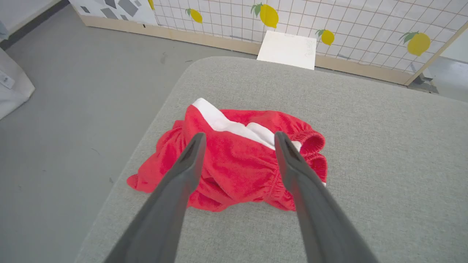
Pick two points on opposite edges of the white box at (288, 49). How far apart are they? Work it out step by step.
Real size ~ 21.7 cm
Endpoints: (261, 44), (315, 54)
Apparent size = sqrt((315 - 261)**2 + (54 - 44)**2) = 55 px
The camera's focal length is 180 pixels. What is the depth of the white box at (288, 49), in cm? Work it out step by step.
Distance from the camera = focal length * real size / apparent size = 180 * 21.7 / 55 = 71.0 cm
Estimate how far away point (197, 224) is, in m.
0.218
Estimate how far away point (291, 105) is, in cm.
30.6
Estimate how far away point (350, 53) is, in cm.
76.9
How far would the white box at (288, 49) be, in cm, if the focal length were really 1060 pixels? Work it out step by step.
Distance from the camera = focal length * real size / apparent size = 1060 * 21.7 / 55 = 418.2 cm
